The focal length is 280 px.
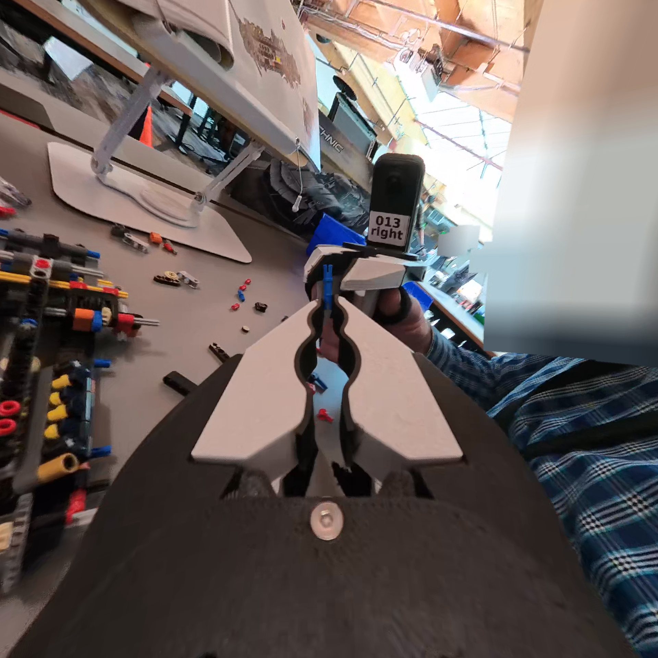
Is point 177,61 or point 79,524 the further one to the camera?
point 177,61

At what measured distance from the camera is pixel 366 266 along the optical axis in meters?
0.165

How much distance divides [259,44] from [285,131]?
0.310 ft

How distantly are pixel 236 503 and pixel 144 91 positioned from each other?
375mm

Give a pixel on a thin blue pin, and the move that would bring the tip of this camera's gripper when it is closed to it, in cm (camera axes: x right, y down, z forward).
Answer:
(327,286), offset (-0.1, -0.6, -1.4)

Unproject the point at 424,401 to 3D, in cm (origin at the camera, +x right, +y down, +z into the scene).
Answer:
(2.7, 2.0, 7.7)

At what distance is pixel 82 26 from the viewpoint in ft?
4.268

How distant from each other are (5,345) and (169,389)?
0.082 metres

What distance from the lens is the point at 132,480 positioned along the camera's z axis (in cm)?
5.9

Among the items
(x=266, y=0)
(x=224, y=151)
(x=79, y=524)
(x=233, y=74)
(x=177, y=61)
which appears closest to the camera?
(x=79, y=524)

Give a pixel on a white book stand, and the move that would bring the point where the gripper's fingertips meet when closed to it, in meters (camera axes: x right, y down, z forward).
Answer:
[142,199], offset (-0.238, -0.149, 0.200)

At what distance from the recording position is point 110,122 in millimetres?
2886

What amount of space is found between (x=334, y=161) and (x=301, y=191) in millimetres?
122

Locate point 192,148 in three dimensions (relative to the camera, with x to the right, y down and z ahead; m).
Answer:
(-1.889, -2.485, 3.809)

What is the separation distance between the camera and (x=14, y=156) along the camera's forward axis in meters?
0.272

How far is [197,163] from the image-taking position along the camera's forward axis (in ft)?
11.984

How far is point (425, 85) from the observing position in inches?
153.85

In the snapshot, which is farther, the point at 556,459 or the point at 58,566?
the point at 556,459

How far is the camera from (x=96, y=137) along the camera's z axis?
0.428 meters
